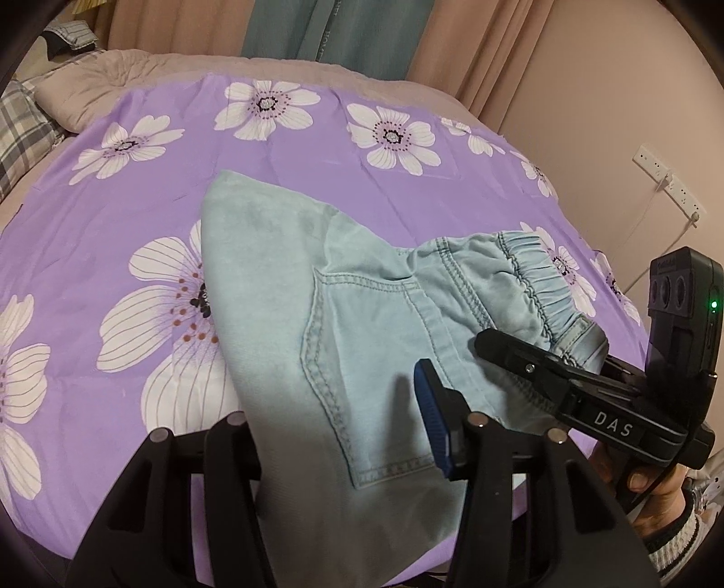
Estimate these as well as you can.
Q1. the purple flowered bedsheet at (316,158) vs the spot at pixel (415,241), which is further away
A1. purple flowered bedsheet at (316,158)

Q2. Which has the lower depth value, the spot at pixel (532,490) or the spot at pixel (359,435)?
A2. spot at pixel (532,490)

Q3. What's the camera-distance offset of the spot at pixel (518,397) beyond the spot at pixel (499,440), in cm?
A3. 6.2

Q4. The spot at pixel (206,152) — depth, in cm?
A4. 36.2

